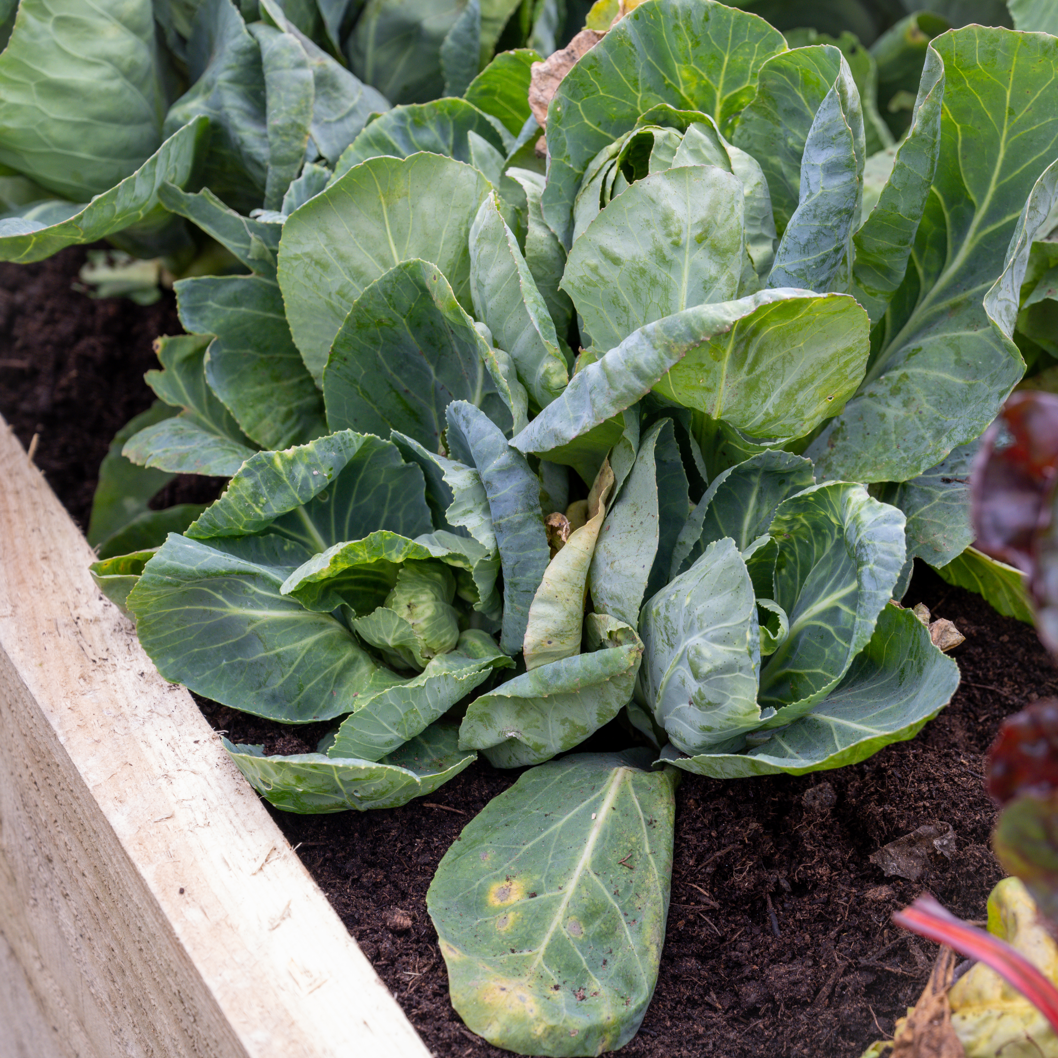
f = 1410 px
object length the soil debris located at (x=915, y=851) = 0.034 m.
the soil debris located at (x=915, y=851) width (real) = 0.017 m.
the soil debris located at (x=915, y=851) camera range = 0.580 m.
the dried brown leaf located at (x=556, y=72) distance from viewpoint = 0.645 m.
